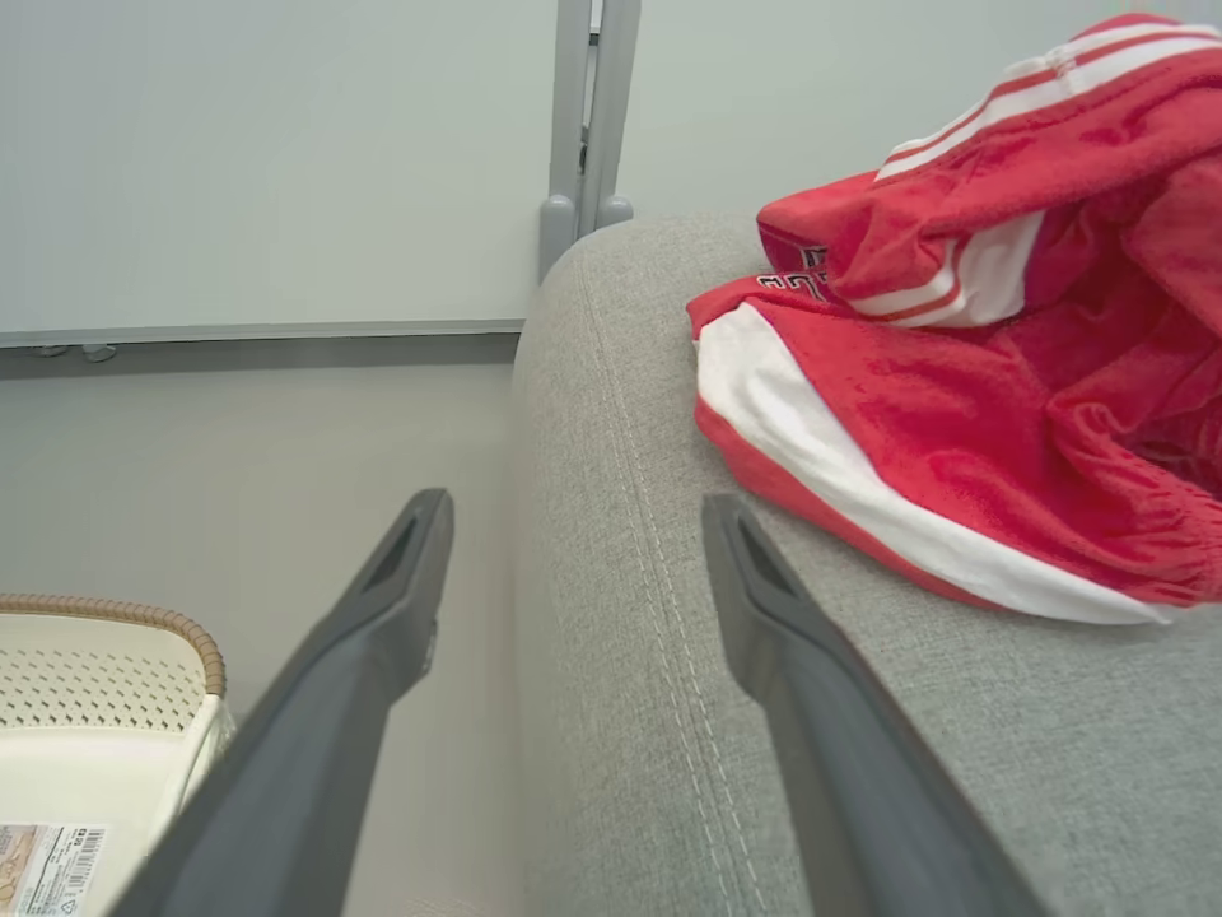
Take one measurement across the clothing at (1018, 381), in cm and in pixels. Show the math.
Actual size ~ 15.9 cm
Edge pixels: (1003, 606), (1042, 57)
Apparent size = sqrt((1042 - 1003)**2 + (606 - 57)**2) = 550 px
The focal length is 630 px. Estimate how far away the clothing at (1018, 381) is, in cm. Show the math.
Distance = focal length * actual size / apparent size = 630 * 15.9 / 550 = 18.2 cm
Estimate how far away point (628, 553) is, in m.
0.24
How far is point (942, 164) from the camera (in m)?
0.19
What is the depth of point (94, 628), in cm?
39.8
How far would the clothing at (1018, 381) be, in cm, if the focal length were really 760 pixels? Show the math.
Distance = focal length * actual size / apparent size = 760 * 15.9 / 550 = 22.0 cm
